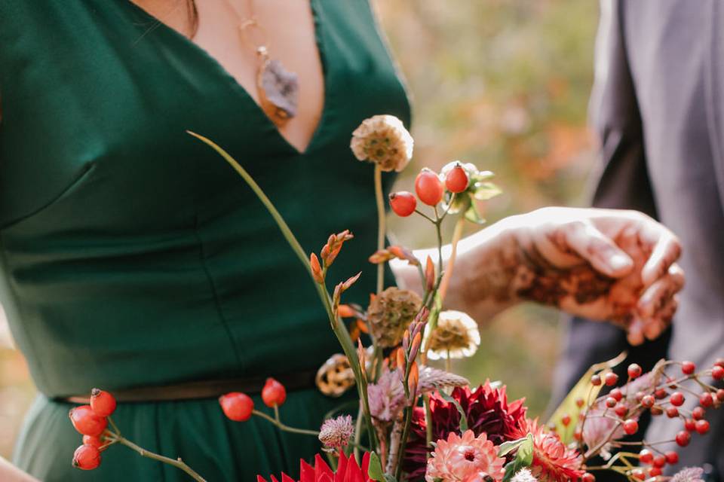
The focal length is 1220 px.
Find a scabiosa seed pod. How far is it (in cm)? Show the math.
Location: (383, 142)
Edges: (354, 129), (412, 156)
Size in the image = √((412 - 354)² + (156 - 129)²) = 64 px
Real size ≈ 3.4 cm
Depth = focal length · real size / size in the image = 1220 · 3.4 / 64 = 64.8 cm
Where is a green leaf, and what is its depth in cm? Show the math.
Location: (581, 394)
Edges: (556, 432), (623, 352)
Size in the image = √((623 - 556)² + (432 - 352)²) = 104 px
Real size ≈ 6.4 cm
Depth = focal length · real size / size in the image = 1220 · 6.4 / 104 = 75.1 cm
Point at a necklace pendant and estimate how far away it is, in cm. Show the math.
Location: (277, 90)
Edges: (265, 49), (286, 123)
Size in the image = √((286 - 265)² + (123 - 49)²) = 77 px
Real size ≈ 4.9 cm
Depth = focal length · real size / size in the image = 1220 · 4.9 / 77 = 77.6 cm
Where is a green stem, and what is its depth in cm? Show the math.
Location: (317, 286)
Edges: (188, 130), (376, 444)
Size in the image = √((376 - 188)² + (444 - 130)²) = 366 px
Real size ≈ 18.5 cm
Depth = focal length · real size / size in the image = 1220 · 18.5 / 366 = 61.7 cm
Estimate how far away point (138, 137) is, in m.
0.72
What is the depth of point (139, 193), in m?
0.73
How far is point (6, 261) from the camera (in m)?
0.76
